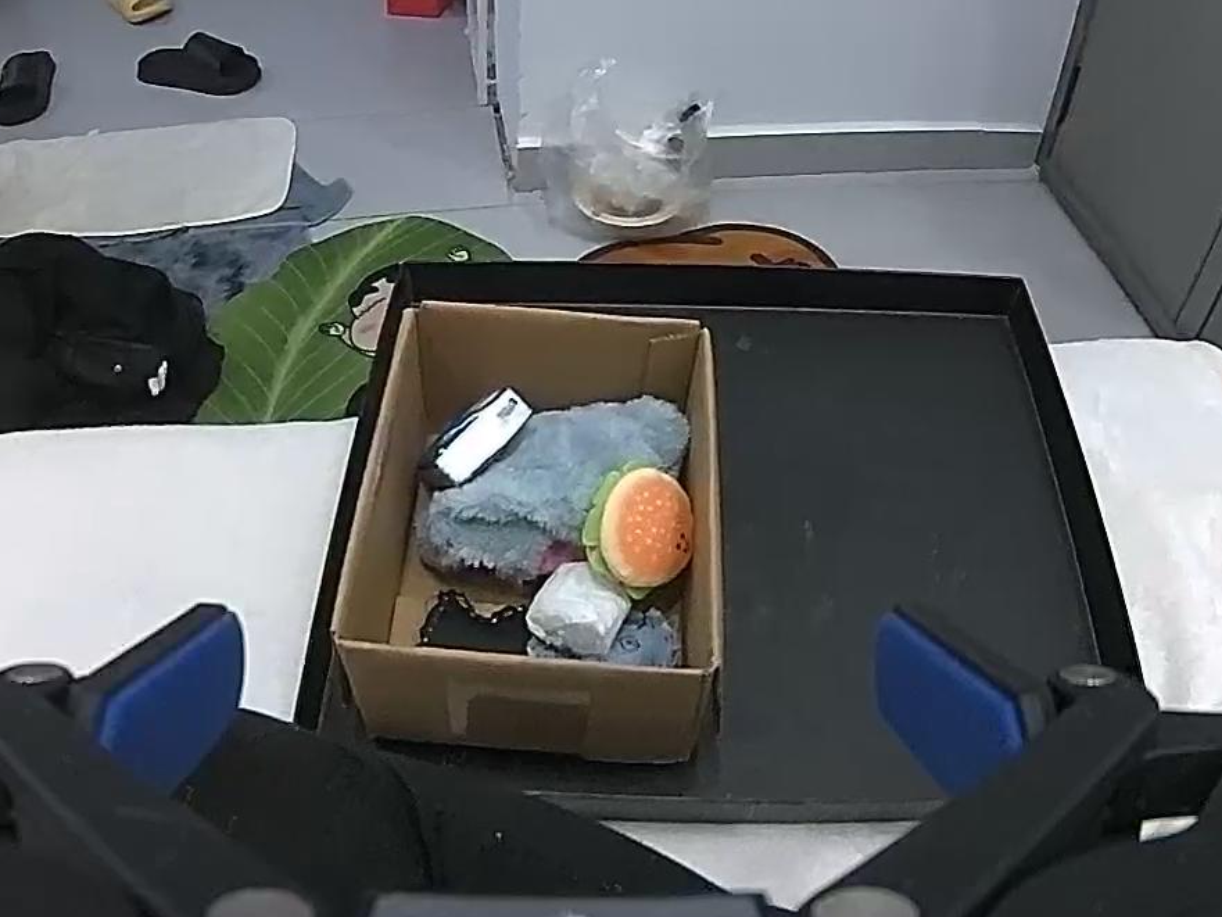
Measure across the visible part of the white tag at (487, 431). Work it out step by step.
Actual size ≈ 5.5 cm
Endpoints: (436, 472), (525, 401)
Size in pixels = √((525 - 436)² + (472 - 401)²) = 114 px
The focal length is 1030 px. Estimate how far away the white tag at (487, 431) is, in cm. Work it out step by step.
Distance = focal length × actual size / size in pixels = 1030 × 5.5 / 114 = 49.7 cm
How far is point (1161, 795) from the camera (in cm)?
8.2
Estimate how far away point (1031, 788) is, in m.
0.073
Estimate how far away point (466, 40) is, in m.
1.920
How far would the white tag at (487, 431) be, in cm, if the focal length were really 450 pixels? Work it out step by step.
Distance = focal length × actual size / size in pixels = 450 × 5.5 / 114 = 21.7 cm
